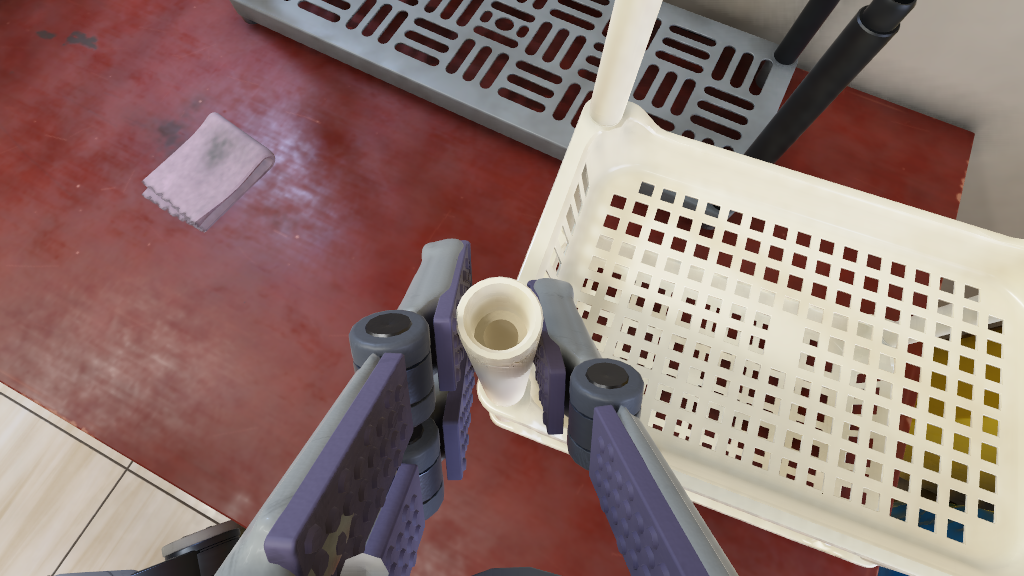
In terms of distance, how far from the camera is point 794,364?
0.25 meters

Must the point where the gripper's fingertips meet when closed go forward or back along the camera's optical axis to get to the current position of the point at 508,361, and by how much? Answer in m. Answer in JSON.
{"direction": "back", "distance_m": 0.034}

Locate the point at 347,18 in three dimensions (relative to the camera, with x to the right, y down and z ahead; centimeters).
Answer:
(-16.4, -26.8, 47.6)

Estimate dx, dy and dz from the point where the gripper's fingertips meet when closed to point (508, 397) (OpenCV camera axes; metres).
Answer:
(0.002, 0.026, 0.039)

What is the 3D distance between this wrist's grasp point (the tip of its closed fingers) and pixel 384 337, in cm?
5.0

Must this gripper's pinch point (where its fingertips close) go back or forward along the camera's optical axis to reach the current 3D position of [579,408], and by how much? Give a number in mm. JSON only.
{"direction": "back", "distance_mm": 36}

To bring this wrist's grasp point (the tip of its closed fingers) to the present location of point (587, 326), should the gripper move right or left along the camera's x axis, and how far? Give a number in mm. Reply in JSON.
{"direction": "right", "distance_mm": 44}

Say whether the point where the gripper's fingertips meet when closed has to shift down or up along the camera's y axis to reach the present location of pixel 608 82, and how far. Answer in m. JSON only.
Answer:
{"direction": "up", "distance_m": 0.111}

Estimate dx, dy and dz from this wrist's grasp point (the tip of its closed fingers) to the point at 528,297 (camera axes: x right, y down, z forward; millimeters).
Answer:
(7, -11, -31)

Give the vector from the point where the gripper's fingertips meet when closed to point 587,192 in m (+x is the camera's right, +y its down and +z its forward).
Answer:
(0.046, -0.068, 0.143)

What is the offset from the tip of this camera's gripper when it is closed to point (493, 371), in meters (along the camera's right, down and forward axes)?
(-0.001, 0.006, -0.021)

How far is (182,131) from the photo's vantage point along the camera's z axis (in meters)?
0.47

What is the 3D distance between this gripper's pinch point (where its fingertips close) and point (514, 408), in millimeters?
87

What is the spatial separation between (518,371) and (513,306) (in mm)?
17

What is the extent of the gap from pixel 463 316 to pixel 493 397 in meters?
0.09

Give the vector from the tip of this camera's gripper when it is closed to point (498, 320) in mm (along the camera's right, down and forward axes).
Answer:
(0, -5, -13)

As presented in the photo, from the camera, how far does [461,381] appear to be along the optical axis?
0.12m

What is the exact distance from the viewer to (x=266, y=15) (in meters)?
0.48

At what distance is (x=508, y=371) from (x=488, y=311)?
0.051ft

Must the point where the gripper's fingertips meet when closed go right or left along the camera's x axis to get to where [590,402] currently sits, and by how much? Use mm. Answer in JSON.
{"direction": "right", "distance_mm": 18}
